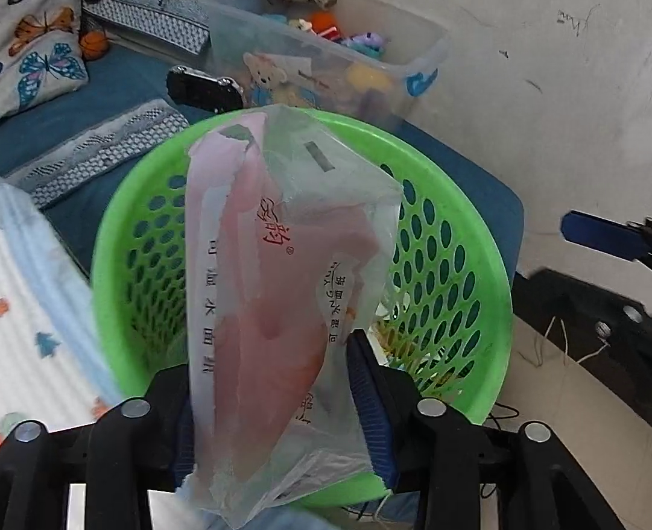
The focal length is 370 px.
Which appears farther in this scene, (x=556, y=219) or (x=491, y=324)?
(x=556, y=219)

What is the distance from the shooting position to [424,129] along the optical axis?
82.7 centimetres

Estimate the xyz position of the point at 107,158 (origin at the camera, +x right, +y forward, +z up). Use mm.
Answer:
(-410, 596, 200)

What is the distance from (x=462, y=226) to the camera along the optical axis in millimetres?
271

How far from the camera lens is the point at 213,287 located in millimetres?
81

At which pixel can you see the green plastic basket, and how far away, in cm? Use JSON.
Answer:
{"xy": [473, 318], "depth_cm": 25.4}

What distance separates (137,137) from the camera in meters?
0.633

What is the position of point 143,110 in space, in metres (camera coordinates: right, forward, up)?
(-0.386, 0.681, 0.333)

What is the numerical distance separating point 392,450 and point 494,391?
0.161 meters

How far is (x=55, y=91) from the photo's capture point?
2.149 feet

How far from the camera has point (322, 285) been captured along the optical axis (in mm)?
111

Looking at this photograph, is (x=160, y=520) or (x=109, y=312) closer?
(x=160, y=520)

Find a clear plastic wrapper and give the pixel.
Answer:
[280, 293]

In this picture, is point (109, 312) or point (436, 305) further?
point (436, 305)

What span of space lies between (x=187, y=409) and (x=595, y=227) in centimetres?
22.1

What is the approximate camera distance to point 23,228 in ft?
0.615

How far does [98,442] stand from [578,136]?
86.6 centimetres

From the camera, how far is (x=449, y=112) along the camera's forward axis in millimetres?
763

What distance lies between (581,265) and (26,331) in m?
1.060
